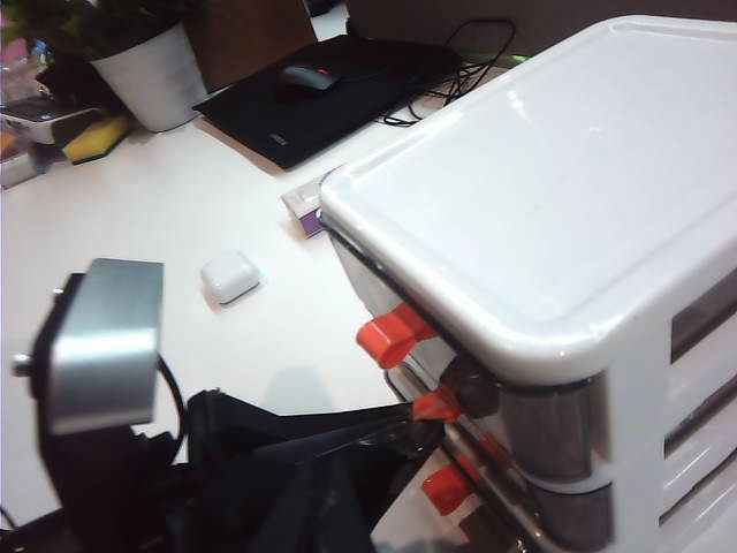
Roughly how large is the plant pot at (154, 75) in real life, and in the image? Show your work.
Actual size ≈ 13.1 cm
Edges: (122, 99), (196, 66)
Size in pixels = √((196 − 122)² + (99 − 66)²) = 81 px
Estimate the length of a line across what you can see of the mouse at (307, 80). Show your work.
Actual size ≈ 4.2 cm
Edges: (306, 65), (309, 96)
Size in pixels = √((309 − 306)² + (96 − 65)²) = 31 px
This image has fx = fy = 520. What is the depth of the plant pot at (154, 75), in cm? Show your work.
Depth = focal length × actual size ÷ size in pixels = 520 × 13.1 ÷ 81 = 84.1 cm
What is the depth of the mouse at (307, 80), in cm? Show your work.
Depth = focal length × actual size ÷ size in pixels = 520 × 4.2 ÷ 31 = 70.5 cm
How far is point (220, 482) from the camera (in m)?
0.171
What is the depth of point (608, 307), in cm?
11.8
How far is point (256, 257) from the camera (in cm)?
49.1
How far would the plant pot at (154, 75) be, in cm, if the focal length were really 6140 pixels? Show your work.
Depth = focal length × actual size ÷ size in pixels = 6140 × 13.1 ÷ 81 = 993.0 cm
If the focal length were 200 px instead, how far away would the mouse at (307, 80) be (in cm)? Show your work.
Depth = focal length × actual size ÷ size in pixels = 200 × 4.2 ÷ 31 = 27.1 cm
